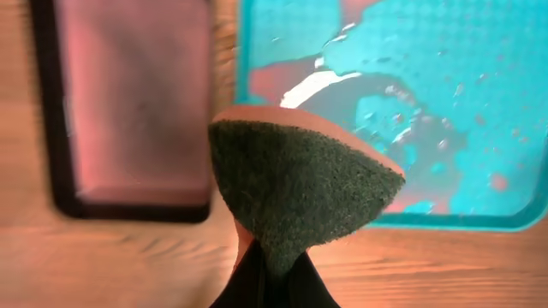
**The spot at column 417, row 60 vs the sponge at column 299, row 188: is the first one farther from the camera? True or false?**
true

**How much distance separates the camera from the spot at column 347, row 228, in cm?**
Around 7.9 centimeters.

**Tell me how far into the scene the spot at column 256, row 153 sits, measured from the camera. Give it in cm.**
The spot at column 256, row 153 sits about 7.6 centimeters away.

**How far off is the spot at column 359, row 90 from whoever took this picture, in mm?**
335 millimeters.

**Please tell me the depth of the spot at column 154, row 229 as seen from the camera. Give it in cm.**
Roughly 37.1 centimeters.

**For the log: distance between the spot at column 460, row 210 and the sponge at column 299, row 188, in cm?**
Close to 39.2 centimeters.

